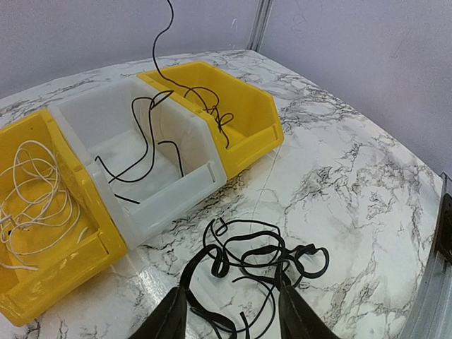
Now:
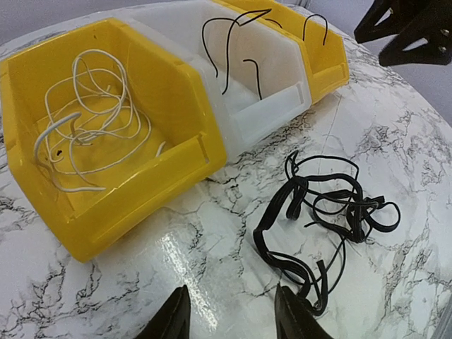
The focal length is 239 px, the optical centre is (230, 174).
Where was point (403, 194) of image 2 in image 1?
[344, 233]
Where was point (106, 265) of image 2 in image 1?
[71, 320]
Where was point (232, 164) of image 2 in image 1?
[168, 231]
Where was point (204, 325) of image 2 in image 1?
out of view
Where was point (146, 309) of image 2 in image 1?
out of view
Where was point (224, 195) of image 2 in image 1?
[161, 260]
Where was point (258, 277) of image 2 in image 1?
[193, 327]
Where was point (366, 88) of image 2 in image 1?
[310, 130]
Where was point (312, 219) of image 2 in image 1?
[242, 274]
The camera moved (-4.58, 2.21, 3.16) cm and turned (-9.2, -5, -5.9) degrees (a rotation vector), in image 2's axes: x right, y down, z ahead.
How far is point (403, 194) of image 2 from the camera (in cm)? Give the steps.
Same point in image 1: (344, 233)
Lens distortion: too large to triangulate
Depth by eye ≈ 22.6 cm
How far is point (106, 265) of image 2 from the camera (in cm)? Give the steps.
Same point in image 1: (71, 320)
Lens distortion: too large to triangulate
Depth by eye ≈ 13.7 cm
